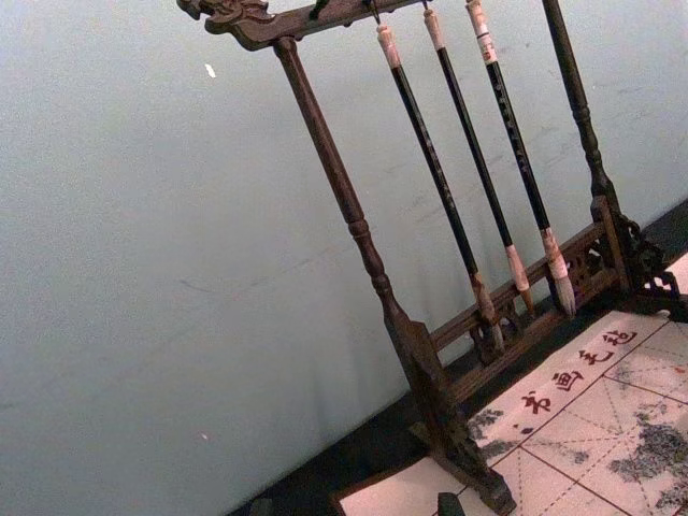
- estimated depth of the surface at 613,472: 235 millimetres
- less depth (the surface at 148,97 vs the surface at 368,116): The surface at 148,97
- nearest to cam (the surface at 483,98|the surface at 501,386): The surface at 501,386
- the surface at 575,383 depth: 296 millimetres
- distance between the surface at 483,98 and the surface at 501,386: 263 millimetres
- the surface at 575,383 / the surface at 368,116 distance: 263 millimetres
- estimated depth of the surface at 359,97: 363 millimetres
